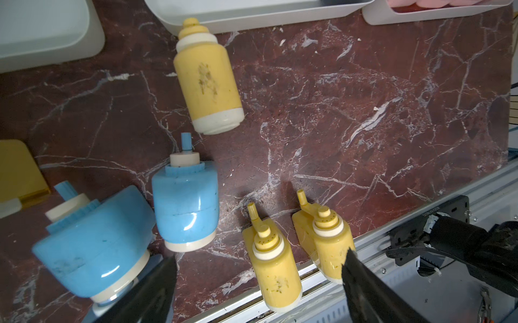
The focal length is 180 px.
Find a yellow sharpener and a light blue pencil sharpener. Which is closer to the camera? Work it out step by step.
Yellow sharpener: pixel (270, 253), depth ≈ 18.5 cm
Light blue pencil sharpener: pixel (184, 183), depth ≈ 14.7 cm
Compare the depths: 14.7 < 18.5
Answer: light blue pencil sharpener
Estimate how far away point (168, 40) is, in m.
0.20
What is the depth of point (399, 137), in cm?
31.5
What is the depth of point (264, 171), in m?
0.26
